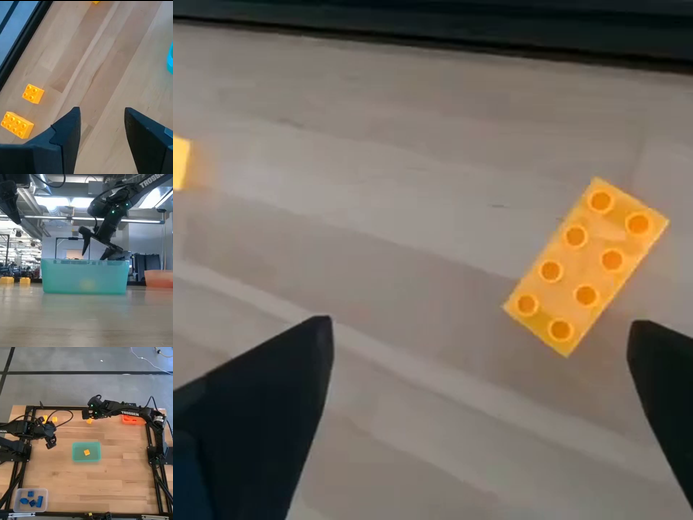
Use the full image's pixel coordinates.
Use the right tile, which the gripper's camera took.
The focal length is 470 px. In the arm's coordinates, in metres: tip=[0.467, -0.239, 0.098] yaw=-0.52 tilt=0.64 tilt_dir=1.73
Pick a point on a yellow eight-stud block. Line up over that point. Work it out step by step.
Yellow eight-stud block: pixel (587, 266)
Going straight down, the gripper lands at: (551, 329)
Error right in the picture ~ 0.014 m
Error up in the picture ~ 0.024 m
Picture right, in the arm's axes = (cos(yaw), sin(yaw)) = (cos(-0.52), sin(-0.52)) = (0.868, -0.497)
Picture up, in the arm's axes = (-sin(yaw), cos(yaw)) = (0.497, 0.868)
Move = error right * picture right + error up * picture up = 0.014 * (0.868, -0.497) + 0.024 * (0.497, 0.868) = (0.024, 0.014) m
New position = tip + move = (0.467, -0.239) + (0.024, 0.014) = (0.491, -0.225) m
Distance to move = sqrt(0.024**2 + 0.014**2) = 0.028 m
Already lined up (within 0.02 m)? 0.028 >= 0.02, so no
